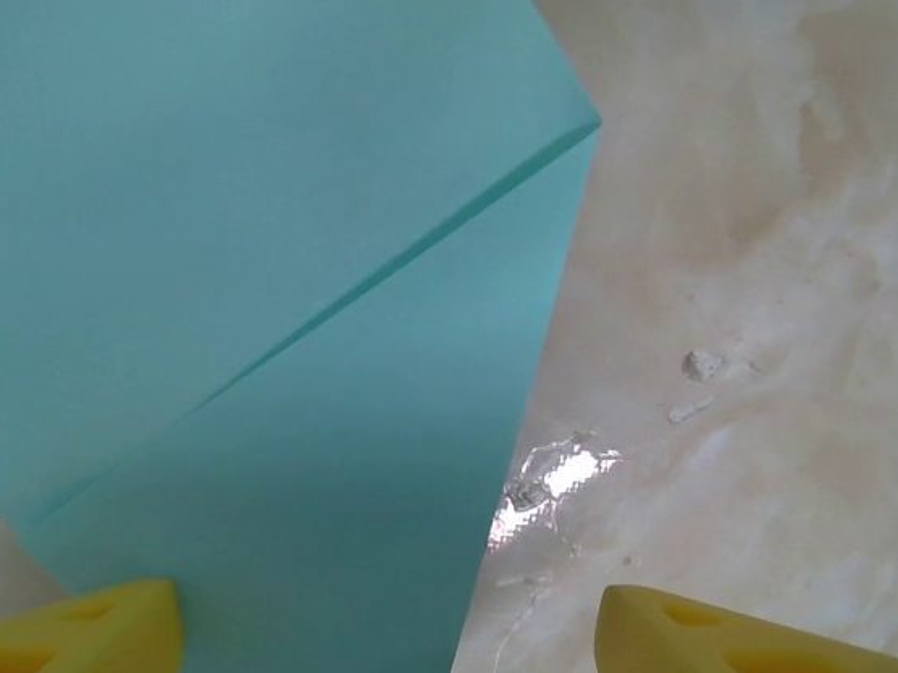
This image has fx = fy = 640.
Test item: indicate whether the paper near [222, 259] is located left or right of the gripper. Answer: left
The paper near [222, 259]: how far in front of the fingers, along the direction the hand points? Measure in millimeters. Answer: ~33 mm
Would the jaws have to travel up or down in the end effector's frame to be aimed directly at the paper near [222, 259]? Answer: up
